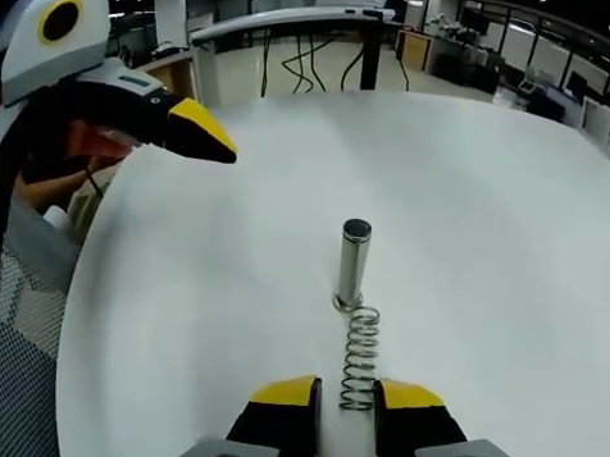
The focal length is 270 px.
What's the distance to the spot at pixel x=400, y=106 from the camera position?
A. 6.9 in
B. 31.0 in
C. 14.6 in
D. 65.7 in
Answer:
C.
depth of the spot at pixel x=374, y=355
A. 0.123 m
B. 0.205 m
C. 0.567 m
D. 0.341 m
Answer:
A.
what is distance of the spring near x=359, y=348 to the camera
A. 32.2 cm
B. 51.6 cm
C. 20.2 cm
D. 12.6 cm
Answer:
D.
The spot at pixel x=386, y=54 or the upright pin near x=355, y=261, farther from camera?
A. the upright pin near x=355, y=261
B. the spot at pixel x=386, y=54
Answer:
B.
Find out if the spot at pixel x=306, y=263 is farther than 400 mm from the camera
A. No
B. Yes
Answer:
A.
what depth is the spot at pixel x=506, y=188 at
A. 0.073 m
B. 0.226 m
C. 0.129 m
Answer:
B.
